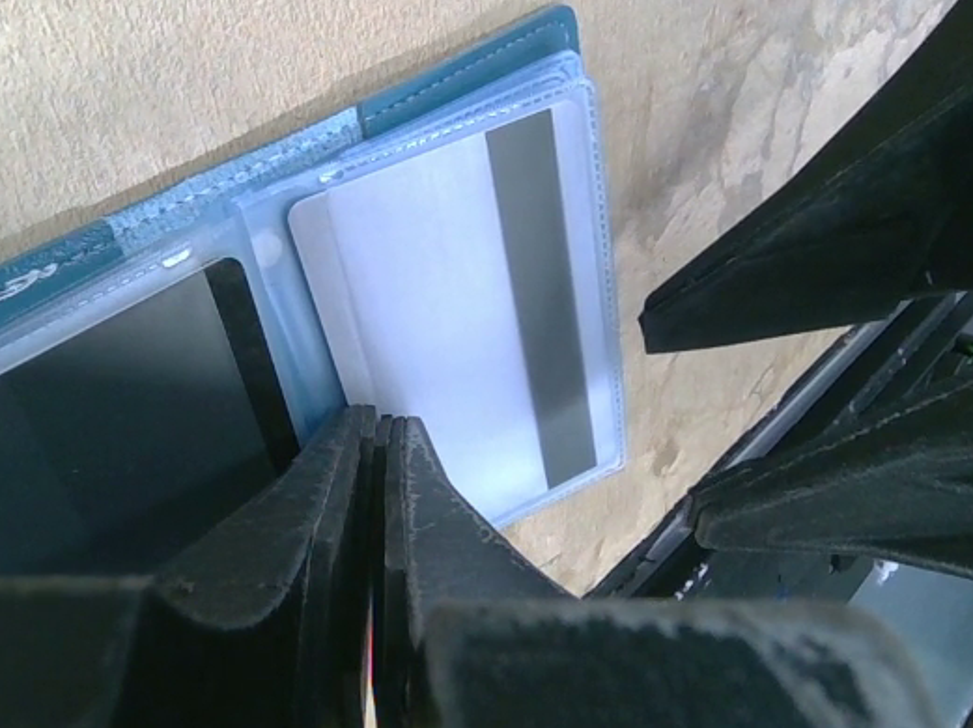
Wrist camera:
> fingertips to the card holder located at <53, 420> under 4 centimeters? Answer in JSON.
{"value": false}
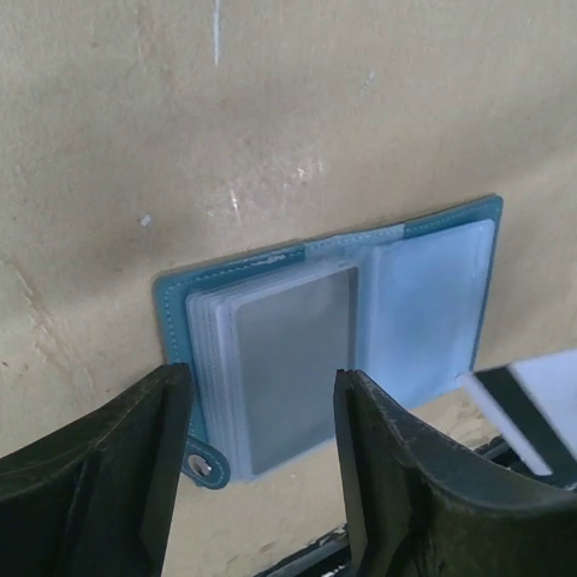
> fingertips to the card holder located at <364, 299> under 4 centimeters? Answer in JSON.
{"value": false}
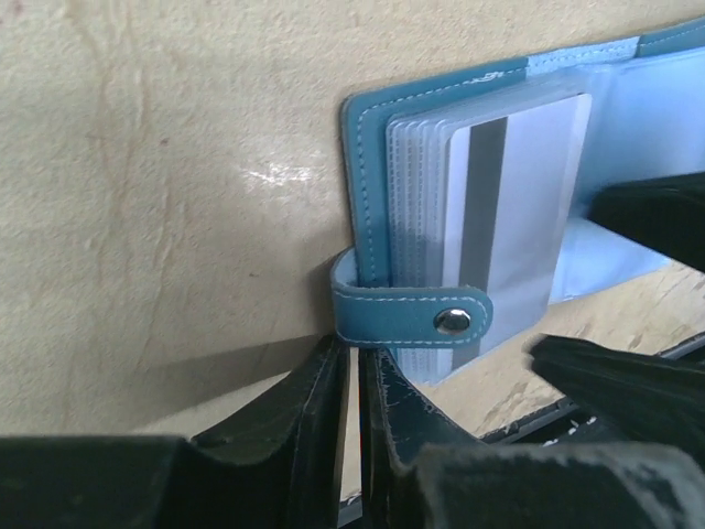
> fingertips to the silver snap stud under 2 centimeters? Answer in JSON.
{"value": false}
